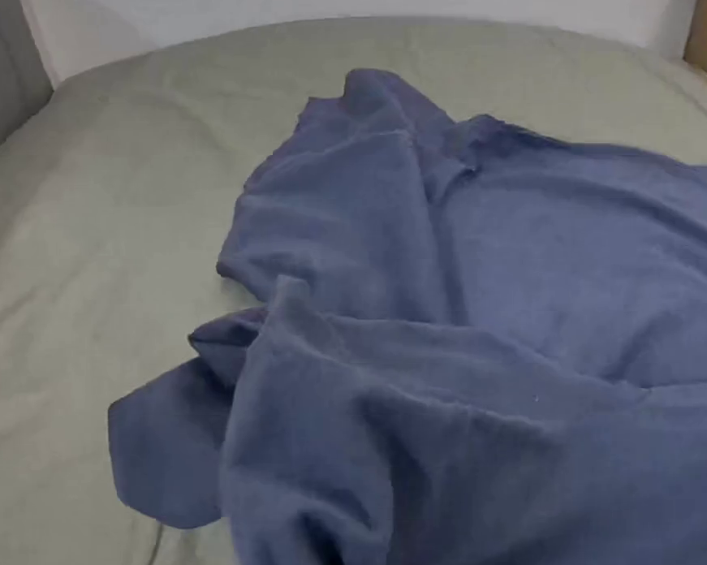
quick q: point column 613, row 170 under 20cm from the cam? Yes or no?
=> No.
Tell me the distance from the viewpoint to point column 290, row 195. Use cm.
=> 29.4cm.
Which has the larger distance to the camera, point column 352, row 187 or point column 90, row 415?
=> Point column 352, row 187.
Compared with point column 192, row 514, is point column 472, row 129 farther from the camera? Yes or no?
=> Yes.
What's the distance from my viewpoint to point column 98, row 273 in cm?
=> 29.4cm.
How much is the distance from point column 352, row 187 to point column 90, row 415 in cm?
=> 20.1cm.
